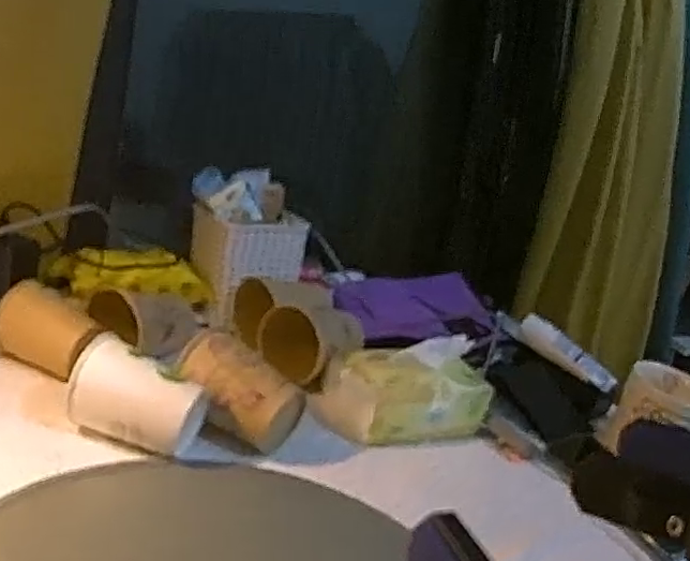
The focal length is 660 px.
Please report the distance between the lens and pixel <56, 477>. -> 369 millimetres
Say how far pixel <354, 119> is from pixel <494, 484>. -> 773 millimetres
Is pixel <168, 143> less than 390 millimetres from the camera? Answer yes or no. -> no
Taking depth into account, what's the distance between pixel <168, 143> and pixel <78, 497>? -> 512 millimetres
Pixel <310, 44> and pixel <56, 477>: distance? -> 779 millimetres
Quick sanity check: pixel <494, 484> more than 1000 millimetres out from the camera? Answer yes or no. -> no
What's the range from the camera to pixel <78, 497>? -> 357 millimetres
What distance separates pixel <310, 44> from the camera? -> 964 millimetres
